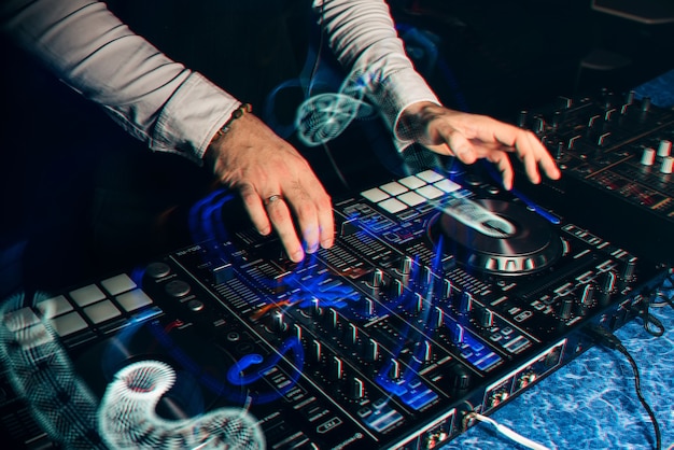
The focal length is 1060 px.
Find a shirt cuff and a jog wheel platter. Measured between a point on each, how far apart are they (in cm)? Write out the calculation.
Shirt cuff: pixel (192, 117), depth ≈ 142.6 cm
Jog wheel platter: pixel (499, 239), depth ≈ 152.3 cm
Difference across the image ≈ 45.7 cm
Depth difference = 152.3 − 142.6 = 9.7 cm
Straight-line distance = √(difference across the image² + depth difference²) = √(45.7² + 9.7²) = 46.7 cm
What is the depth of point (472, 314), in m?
1.402
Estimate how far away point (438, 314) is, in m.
1.378
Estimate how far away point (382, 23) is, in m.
1.767
